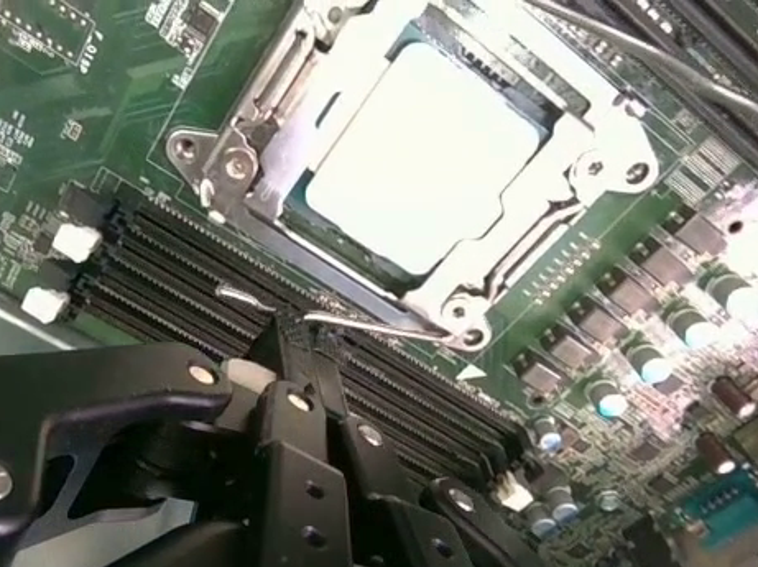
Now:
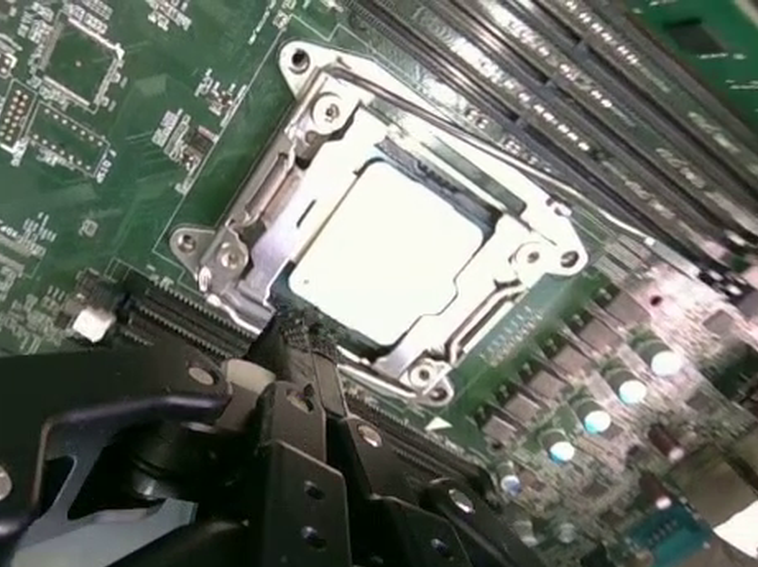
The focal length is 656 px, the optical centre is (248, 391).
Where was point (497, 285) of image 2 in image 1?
[550, 204]
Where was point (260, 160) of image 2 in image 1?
[274, 42]
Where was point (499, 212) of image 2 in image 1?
[558, 111]
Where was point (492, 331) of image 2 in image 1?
[539, 261]
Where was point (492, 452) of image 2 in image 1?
[531, 406]
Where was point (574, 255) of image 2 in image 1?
[643, 168]
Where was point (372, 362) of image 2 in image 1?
[399, 297]
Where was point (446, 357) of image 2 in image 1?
[485, 292]
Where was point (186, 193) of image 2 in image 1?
[185, 86]
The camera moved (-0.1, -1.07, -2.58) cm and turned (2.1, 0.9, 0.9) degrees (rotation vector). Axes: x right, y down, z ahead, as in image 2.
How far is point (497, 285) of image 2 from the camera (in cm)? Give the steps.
Match in image 1: (550, 204)
Lens distortion: small
Without the rotation = (550, 204) rotated by (-2.1, -0.9, -0.9) degrees = (532, 226)
Disparity in y = 226 - 285 = -59 px
Pixels from centre = 226 - 391 = -165 px
Depth = (focal length * move down - pixels from centre * move ahead) / disparity = (656 * (-1.07) - (-165) * (-2.58)) / (-59) = (-701.92 - 425.7) / (-59) = -1127.62 / (-59) = 19.1 cm
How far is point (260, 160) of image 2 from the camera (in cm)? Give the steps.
Match in image 1: (274, 42)
Lens distortion: small
Without the rotation = (274, 42) rotated by (-2.1, -0.9, -0.9) degrees = (258, 72)
Disparity in y = 72 - 160 = -88 px
Pixels from centre = 72 - 391 = -319 px
Depth = (focal length * move down - pixels from centre * move ahead) / disparity = (656 * (-1.07) - (-319) * (-2.58)) / (-88) = (-701.92 - 823.02) / (-88) = -1524.94 / (-88) = 17.3 cm
